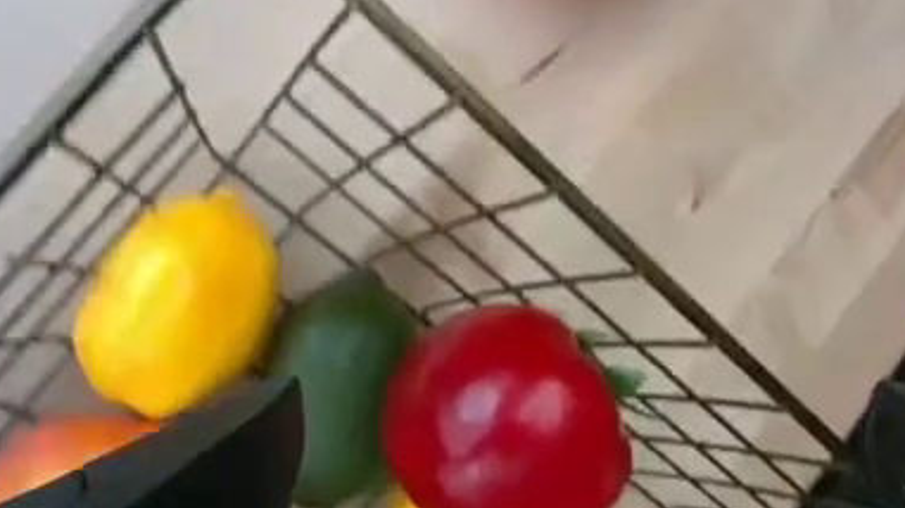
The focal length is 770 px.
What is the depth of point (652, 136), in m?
0.309
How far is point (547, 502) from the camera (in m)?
0.187
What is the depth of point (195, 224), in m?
0.208
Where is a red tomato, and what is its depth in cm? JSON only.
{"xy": [507, 445], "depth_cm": 18.4}
